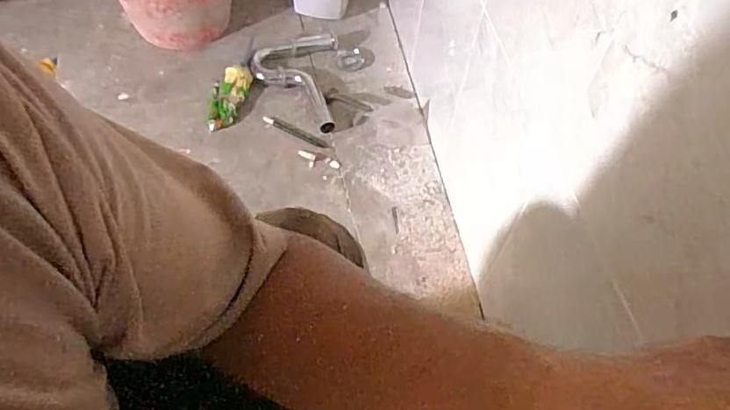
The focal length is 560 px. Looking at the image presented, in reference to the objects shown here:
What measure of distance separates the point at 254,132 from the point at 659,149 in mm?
777

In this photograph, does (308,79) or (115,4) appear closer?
(308,79)

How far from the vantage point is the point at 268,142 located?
104.0 centimetres

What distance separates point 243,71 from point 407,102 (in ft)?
1.046

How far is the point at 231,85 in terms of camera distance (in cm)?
106.6

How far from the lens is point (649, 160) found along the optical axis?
17.14 inches

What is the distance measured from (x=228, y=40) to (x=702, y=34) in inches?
38.47

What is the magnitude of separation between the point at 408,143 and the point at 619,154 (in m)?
0.602

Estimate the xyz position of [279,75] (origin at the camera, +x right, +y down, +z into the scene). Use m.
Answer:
(-0.168, -0.254, 1.093)

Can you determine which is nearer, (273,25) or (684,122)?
(684,122)

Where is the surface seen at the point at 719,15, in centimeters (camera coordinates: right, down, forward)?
(22.8, -12.2, 35.7)

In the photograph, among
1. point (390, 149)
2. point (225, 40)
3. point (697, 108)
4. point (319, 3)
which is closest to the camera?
point (697, 108)

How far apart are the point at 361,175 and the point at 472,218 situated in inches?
21.02

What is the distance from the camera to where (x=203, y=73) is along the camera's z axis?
46.68 inches

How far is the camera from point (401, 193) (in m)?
0.985

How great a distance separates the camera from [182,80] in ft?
3.950

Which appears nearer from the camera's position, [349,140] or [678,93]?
[678,93]

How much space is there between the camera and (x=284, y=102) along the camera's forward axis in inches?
42.42

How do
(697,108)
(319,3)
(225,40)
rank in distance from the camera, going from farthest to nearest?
(319,3)
(225,40)
(697,108)

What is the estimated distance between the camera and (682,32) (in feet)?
1.286

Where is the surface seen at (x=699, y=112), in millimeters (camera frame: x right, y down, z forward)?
(231, -64, 384)

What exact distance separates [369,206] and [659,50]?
24.07 inches

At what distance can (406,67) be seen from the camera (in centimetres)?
115.7
